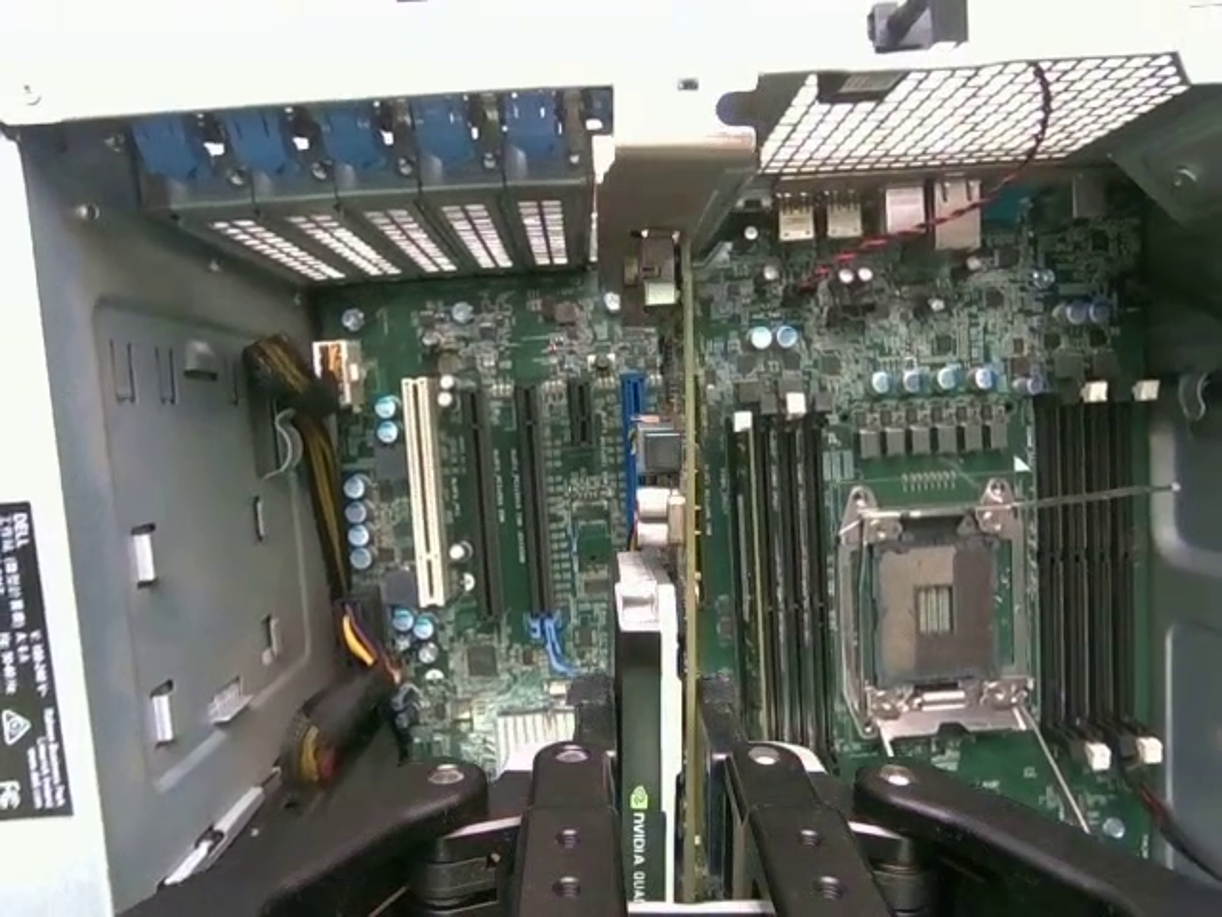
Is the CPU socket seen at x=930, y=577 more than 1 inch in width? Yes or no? yes
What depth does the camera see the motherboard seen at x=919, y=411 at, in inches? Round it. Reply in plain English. Looking through the camera, the motherboard seen at x=919, y=411 is about 12 inches away.
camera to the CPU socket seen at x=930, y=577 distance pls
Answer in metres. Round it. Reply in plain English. The CPU socket seen at x=930, y=577 appears at a camera distance of 0.30 metres.
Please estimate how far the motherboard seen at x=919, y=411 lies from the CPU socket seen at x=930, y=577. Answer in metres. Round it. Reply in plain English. The actual distance between the motherboard seen at x=919, y=411 and the CPU socket seen at x=930, y=577 is close to 0.07 metres.
